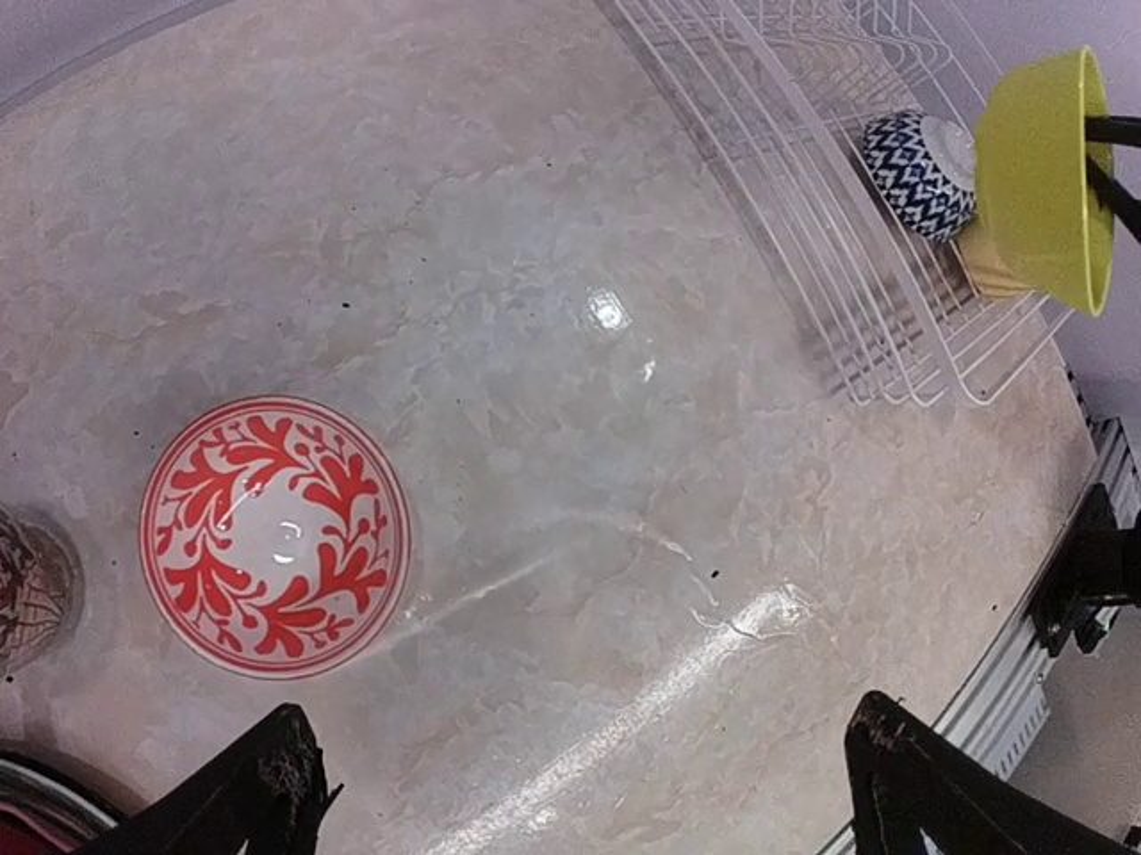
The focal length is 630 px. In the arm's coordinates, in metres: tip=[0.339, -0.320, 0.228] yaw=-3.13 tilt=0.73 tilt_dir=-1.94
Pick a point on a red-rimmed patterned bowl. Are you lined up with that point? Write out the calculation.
Red-rimmed patterned bowl: pixel (275, 529)
Going straight down, the gripper lands at: (439, 623)
Error right in the picture ~ -0.080 m
Error up in the picture ~ 0.044 m
Picture right, in the arm's axes = (cos(yaw), sin(yaw)) = (cos(-3.13), sin(-3.13)) = (-1.000, -0.012)
Picture up, in the arm's axes = (-sin(yaw), cos(yaw)) = (0.012, -1.000)
Move = error right * picture right + error up * picture up = -0.080 * (-1.000, -0.012) + 0.044 * (0.012, -1.000) = (0.081, -0.043) m
Target = tip + move = (0.339, -0.320) + (0.081, -0.043) = (0.420, -0.363) m
Distance to move = sqrt(0.081**2 + (-0.043)**2) = 0.092 m
Lined up (within 0.02 m)? 0.092 >= 0.02, so no
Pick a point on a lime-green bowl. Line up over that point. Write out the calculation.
Lime-green bowl: pixel (1047, 227)
Going straight down, the gripper lands at: (439, 623)
Error right in the picture ~ 0.189 m
Error up in the picture ~ 0.138 m
Picture right, in the arm's axes = (cos(yaw), sin(yaw)) = (cos(-3.13), sin(-3.13)) = (-1.000, -0.012)
Picture up, in the arm's axes = (-sin(yaw), cos(yaw)) = (0.012, -1.000)
Move = error right * picture right + error up * picture up = 0.189 * (-1.000, -0.012) + 0.138 * (0.012, -1.000) = (-0.187, -0.140) m
Target = tip + move = (0.339, -0.320) + (-0.187, -0.140) = (0.152, -0.460) m
Distance to move = sqrt((-0.187)**2 + (-0.140)**2) = 0.234 m
Lined up before moving (within 0.02 m)? 0.234 >= 0.02, so no
